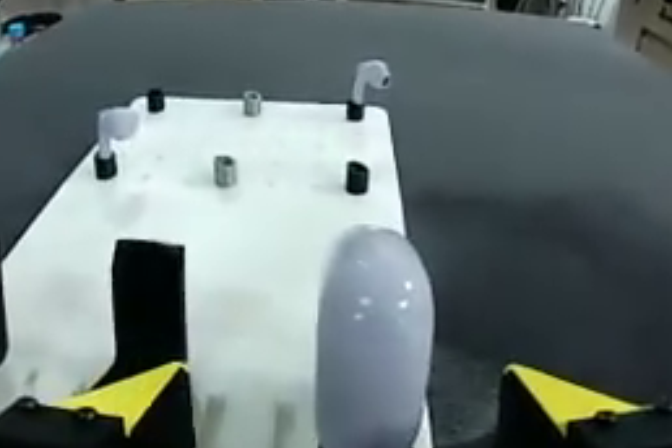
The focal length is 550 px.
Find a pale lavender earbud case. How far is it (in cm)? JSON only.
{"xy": [371, 337], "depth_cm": 9.8}
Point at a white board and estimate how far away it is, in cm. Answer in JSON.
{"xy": [269, 287], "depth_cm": 18.8}
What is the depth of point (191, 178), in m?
0.25
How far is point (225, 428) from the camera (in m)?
0.13
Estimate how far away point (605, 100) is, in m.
0.40
